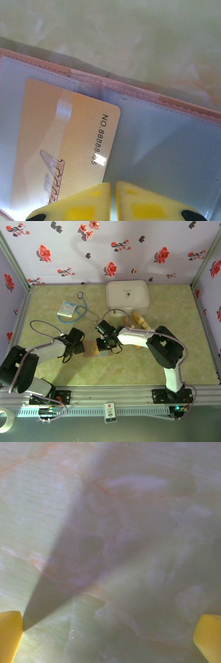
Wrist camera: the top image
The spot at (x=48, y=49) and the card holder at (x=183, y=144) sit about 8.3 centimeters from each other.
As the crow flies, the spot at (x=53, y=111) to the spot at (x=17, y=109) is 2.5 centimeters.
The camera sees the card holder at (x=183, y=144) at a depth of 8.6 centimeters.
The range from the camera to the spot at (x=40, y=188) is 11.5 centimeters.
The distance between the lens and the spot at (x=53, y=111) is 10.5 centimeters.
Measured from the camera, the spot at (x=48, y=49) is 10.5 centimeters away.
